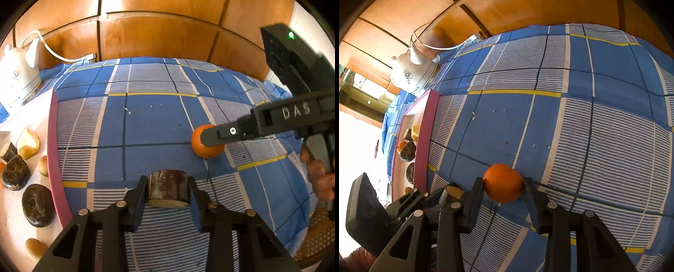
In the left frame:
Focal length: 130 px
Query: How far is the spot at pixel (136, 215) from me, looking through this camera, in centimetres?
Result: 7.1 cm, roughly.
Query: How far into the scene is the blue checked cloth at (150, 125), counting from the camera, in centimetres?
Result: 17.4 cm or so.
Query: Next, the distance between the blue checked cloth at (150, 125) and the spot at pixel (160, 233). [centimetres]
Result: About 13.4 cm apart.
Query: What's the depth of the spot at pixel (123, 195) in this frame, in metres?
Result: About 0.116 m from the camera.
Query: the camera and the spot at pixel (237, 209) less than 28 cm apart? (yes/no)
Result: yes
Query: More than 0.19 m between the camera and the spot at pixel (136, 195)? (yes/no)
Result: no
